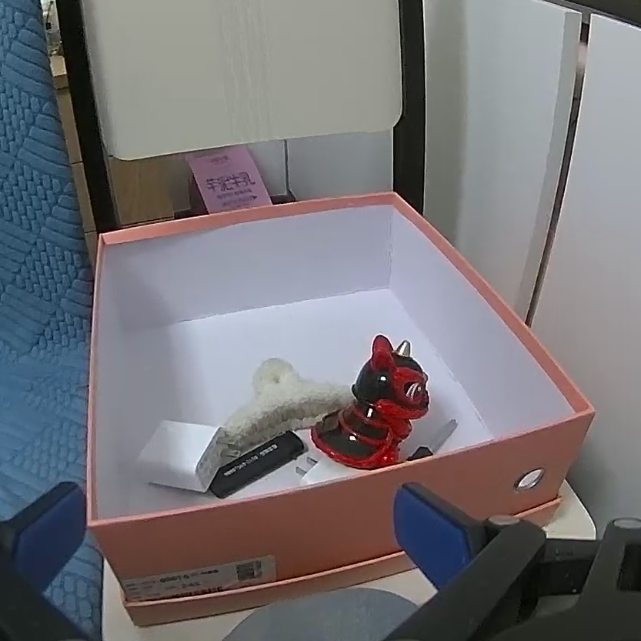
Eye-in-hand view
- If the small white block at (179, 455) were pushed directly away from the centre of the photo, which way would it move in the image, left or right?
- Left.
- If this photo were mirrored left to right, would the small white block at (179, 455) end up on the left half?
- No.
